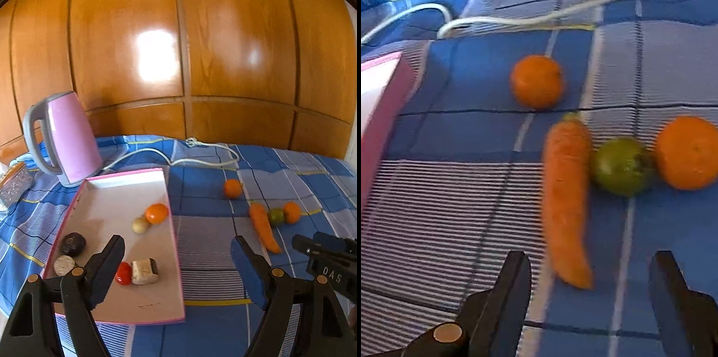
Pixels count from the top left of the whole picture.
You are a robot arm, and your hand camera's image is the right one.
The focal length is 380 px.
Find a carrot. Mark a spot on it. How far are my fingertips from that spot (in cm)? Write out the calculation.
Where the fingertips would meet: pixel (592, 263), depth: about 12.9 cm
Carrot: pixel (567, 196), depth: about 19.2 cm
Forward = object depth - fingertip depth = 19.2 - 12.9 = 6.3 cm
Right of the fingertips: about -1.2 cm
Down from the fingertips: about -1.8 cm
Straight-line distance = sqrt(forward^2 + right^2 + down^2) = sqrt(6.3^2 + (-1.2)^2 + (-1.8)^2) = 6.7 cm
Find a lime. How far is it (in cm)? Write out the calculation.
Pixel: (622, 166)
Edge pixels: (590, 171), (653, 163)
Apparent span = sqrt((653 - 590)^2 + (171 - 163)^2) = 64 px
Actual span: about 3.3 cm
Distance from the camera = focal length * actual span / apparent span = 380 * 3.3 / 64 = 19.6 cm
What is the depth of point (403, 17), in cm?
44.1
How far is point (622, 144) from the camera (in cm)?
19.8
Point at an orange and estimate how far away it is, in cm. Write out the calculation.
Pixel: (689, 152)
Edge pixels: (690, 116), (690, 190)
Apparent span = 190 - 116 = 74 px
Actual span: about 3.9 cm
Distance from the camera = focal length * actual span / apparent span = 380 * 3.9 / 74 = 20.0 cm
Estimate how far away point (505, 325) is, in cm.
8.5
